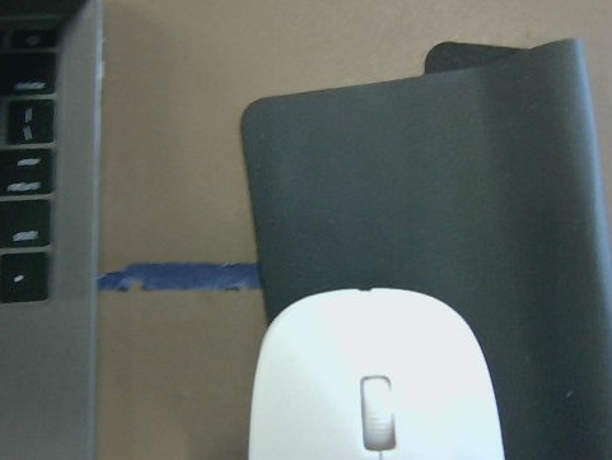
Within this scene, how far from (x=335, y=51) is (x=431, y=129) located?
0.163 feet

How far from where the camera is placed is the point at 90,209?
8.35 inches

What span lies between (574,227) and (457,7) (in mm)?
100

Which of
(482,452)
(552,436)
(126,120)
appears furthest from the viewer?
(126,120)

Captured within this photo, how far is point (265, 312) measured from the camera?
211mm

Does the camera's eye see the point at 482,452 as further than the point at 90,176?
No

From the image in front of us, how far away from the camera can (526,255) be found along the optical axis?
21.2 centimetres

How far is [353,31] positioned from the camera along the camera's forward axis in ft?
0.77

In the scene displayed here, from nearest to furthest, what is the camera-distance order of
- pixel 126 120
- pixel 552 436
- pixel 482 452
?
pixel 482 452, pixel 552 436, pixel 126 120

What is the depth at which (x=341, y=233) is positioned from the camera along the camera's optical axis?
0.709 feet

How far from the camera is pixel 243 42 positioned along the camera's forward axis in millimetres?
232

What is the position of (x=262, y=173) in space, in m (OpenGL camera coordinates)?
(-0.016, 0.021, -0.219)

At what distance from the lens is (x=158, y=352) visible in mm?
208

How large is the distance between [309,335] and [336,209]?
0.09m

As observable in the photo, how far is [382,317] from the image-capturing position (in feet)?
0.45

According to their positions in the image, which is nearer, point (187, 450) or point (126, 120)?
point (187, 450)

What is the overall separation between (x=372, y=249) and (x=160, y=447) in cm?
9.9

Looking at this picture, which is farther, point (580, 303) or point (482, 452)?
point (580, 303)

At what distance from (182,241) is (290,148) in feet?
0.17

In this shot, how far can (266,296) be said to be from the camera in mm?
211

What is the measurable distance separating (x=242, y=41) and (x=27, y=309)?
0.12 m

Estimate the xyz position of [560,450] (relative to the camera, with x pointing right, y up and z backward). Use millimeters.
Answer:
(88, -76, -201)

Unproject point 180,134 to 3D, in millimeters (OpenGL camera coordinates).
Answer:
(-47, 36, -224)
